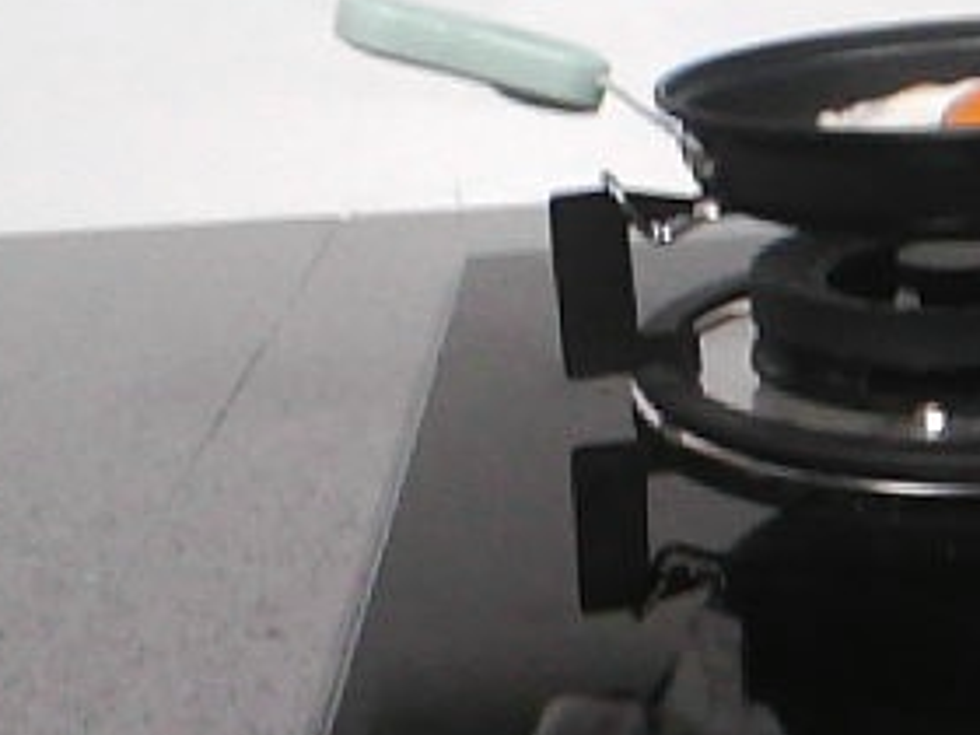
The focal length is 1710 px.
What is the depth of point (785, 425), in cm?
42.0
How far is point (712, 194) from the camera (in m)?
0.420
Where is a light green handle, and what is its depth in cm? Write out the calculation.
Pixel: (547, 71)
Opposite edges: (336, 10), (605, 87)
Size in pixels = √((605 - 336)² + (87 - 10)²) = 280 px
True size ≈ 6.4 cm
Depth = focal length · true size / size in pixels = 1710 · 6.4 / 280 = 39.1 cm
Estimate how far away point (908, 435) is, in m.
0.412
